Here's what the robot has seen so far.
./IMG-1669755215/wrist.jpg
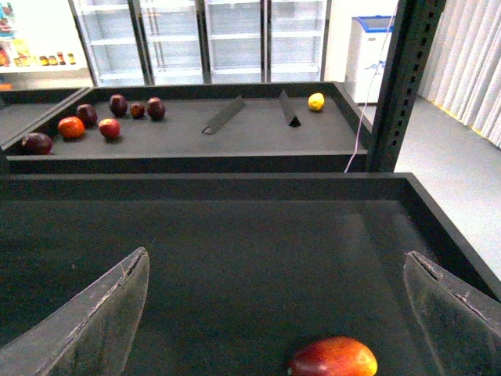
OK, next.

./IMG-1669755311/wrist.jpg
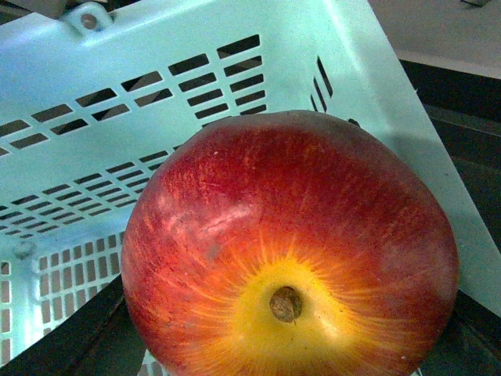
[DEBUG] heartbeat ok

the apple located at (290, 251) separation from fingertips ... 1.6 inches
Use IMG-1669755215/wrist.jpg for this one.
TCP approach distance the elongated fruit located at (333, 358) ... 6.9 inches
